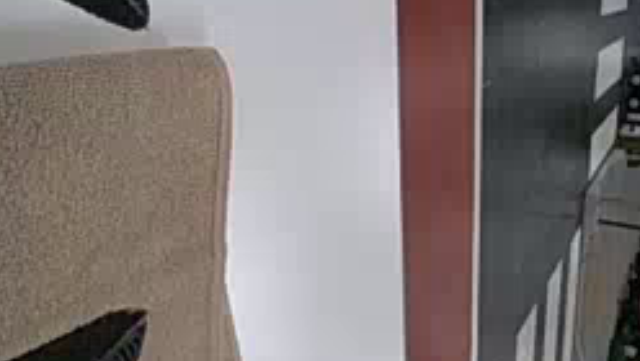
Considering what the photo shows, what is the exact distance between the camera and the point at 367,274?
54.1 cm

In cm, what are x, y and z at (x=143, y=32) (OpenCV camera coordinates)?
(-9.6, -8.2, 31.4)

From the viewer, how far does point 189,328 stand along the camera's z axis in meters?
0.347

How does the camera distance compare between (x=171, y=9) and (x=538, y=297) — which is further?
(x=538, y=297)

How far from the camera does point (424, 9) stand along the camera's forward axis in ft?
7.925

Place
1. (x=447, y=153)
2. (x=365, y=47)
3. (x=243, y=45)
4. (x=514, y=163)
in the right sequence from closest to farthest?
(x=243, y=45) < (x=365, y=47) < (x=447, y=153) < (x=514, y=163)

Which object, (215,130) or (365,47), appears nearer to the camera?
(215,130)

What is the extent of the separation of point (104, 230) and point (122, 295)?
0.040m

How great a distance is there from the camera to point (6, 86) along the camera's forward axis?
0.243 meters

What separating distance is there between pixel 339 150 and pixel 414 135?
6.761ft

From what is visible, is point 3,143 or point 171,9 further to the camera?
point 171,9

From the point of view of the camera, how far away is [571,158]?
5155mm

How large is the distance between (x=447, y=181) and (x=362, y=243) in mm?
2410

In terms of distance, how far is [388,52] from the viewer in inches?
20.18

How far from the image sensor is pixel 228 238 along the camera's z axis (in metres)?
0.382

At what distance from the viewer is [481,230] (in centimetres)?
332.8

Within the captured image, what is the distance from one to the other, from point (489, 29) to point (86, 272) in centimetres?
307.1

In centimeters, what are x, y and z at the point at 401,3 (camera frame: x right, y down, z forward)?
(33.5, -72.2, 224.6)

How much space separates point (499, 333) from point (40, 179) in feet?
13.283

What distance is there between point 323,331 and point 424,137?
215.5 centimetres

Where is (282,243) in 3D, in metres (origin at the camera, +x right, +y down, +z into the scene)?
(-0.027, 0.048, 0.430)

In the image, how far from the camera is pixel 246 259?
39.9 centimetres

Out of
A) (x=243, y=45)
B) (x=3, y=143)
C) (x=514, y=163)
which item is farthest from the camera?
(x=514, y=163)
